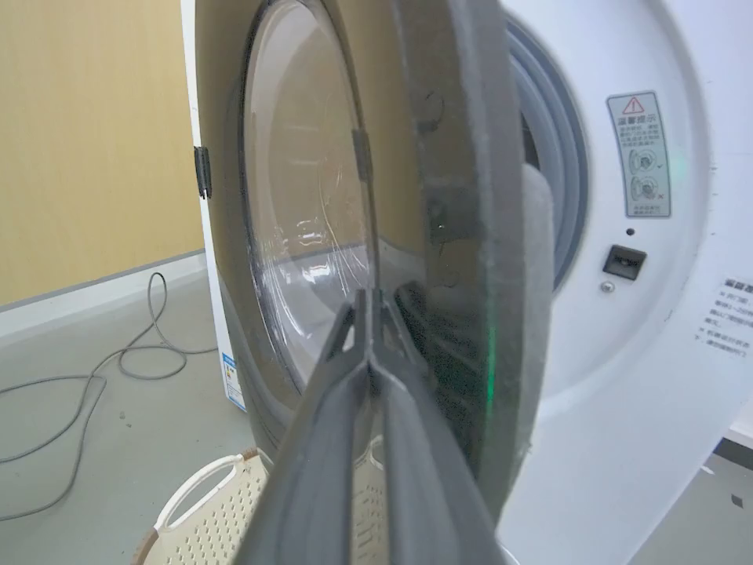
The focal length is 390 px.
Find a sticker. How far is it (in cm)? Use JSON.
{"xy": [634, 108], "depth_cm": 24.0}
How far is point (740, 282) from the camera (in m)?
0.22
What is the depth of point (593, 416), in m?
0.31
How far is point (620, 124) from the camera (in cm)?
24.8
